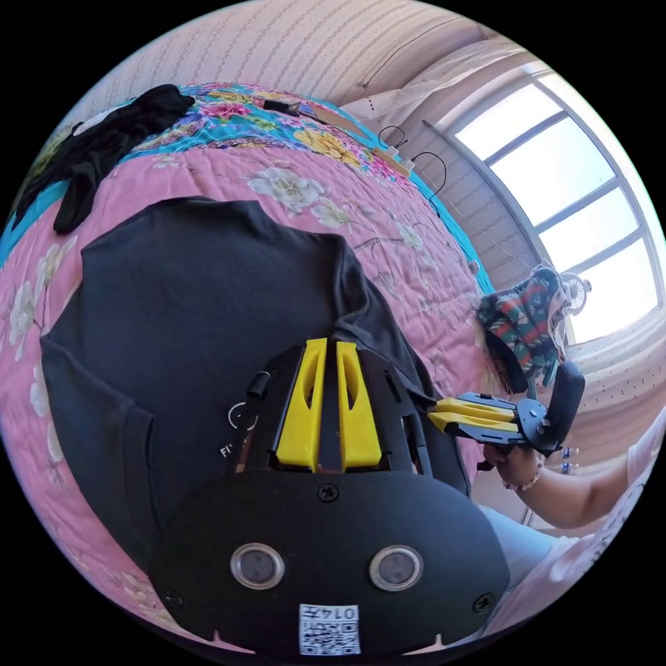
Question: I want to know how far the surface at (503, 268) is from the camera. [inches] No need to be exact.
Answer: 43 in or so.

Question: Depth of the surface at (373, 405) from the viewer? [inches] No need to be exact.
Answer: Looks like 3 in.

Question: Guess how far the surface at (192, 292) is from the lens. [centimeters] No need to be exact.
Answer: Roughly 16 cm from the viewpoint.

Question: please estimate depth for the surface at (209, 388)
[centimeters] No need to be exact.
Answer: Roughly 16 cm from the viewpoint.

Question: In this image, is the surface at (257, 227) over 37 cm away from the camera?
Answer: No

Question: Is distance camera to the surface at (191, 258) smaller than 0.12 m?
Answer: No

